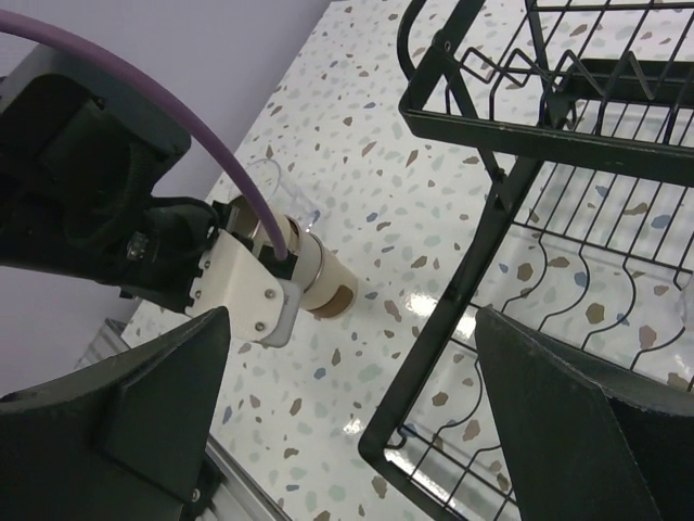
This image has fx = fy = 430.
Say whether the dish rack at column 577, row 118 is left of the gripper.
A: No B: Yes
A
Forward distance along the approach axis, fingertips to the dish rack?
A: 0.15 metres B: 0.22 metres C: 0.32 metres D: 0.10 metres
C
